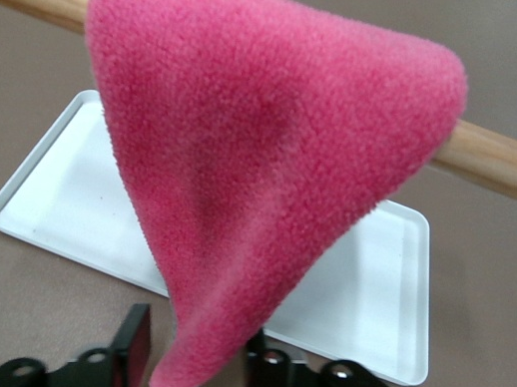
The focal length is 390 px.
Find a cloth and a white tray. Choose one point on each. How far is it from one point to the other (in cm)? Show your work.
Cloth: pixel (266, 164), depth ~ 10.2 cm
White tray: pixel (62, 198), depth ~ 21.5 cm
Offset in the image plane ~ 10.1 cm
Depth offset = 21.5 - 10.2 = 11.3 cm
Distance = sqrt(offset in the image plane**2 + depth offset**2) = sqrt(10.1**2 + 11.3**2) = 15.2 cm
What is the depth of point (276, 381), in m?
0.10
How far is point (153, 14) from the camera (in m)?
0.10
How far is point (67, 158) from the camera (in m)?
0.23
